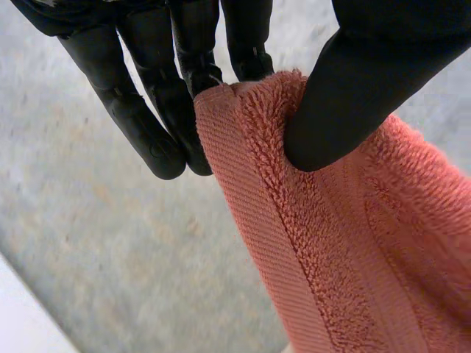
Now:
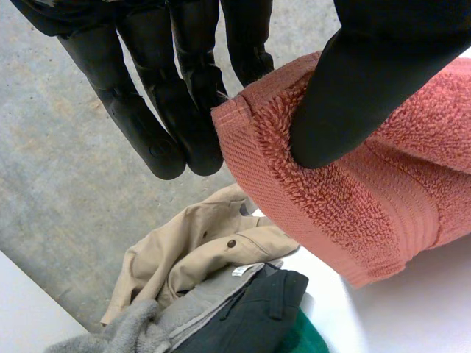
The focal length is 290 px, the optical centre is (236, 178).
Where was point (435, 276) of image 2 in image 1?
out of view
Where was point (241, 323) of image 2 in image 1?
out of view
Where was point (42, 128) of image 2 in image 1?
[146, 255]
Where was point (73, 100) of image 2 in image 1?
[172, 224]
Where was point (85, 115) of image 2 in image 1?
[184, 237]
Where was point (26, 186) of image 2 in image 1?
[131, 315]
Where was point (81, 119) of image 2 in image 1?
[180, 242]
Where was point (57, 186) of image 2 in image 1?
[160, 313]
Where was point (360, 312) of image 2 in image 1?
out of view
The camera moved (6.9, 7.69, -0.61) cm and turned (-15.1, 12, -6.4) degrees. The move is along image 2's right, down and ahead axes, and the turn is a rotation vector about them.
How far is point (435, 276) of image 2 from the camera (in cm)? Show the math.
In image 1: out of view, so can't triangulate
Estimated depth ≈ 29.6 cm
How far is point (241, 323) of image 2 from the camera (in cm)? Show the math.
In image 1: out of view, so can't triangulate
Estimated depth ≈ 30.1 cm
